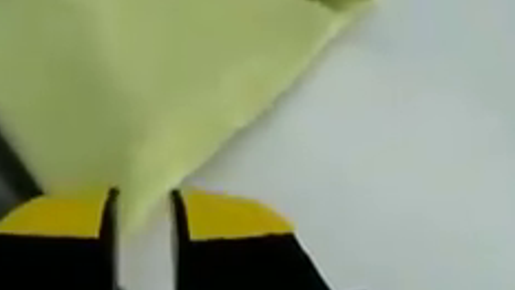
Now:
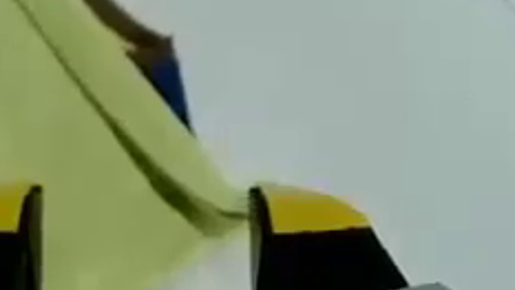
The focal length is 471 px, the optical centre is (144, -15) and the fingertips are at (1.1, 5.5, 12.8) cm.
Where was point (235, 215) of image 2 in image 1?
out of view
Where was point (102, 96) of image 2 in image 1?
out of view
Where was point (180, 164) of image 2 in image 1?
out of view
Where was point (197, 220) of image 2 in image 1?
out of view
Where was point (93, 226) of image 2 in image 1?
[222, 31]
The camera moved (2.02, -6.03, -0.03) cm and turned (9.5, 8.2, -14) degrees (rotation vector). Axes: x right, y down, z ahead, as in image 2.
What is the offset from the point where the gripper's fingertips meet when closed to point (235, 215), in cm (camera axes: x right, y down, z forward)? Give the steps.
Match in image 1: out of view, so can't triangulate
Estimated depth ≈ 22.1 cm
Right of the camera ≈ 4.8 cm
Down from the camera ≈ 12.0 cm
From the fingertips = (right, down, depth) − fingertips = (4.8, 12.0, 22.1) − (1.1, 5.5, 12.8) = (3.7, 6.5, 9.3) cm
Between the fingers? no
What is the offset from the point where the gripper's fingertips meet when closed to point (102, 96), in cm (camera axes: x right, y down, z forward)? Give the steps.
Match in image 1: out of view, so can't triangulate
Estimated depth ≈ 26.9 cm
Right of the camera ≈ -2.4 cm
Down from the camera ≈ 6.5 cm
From the fingertips = (right, down, depth) − fingertips = (-2.4, 6.5, 26.9) − (1.1, 5.5, 12.8) = (-3.5, 1.0, 14.1) cm
Between the fingers? no
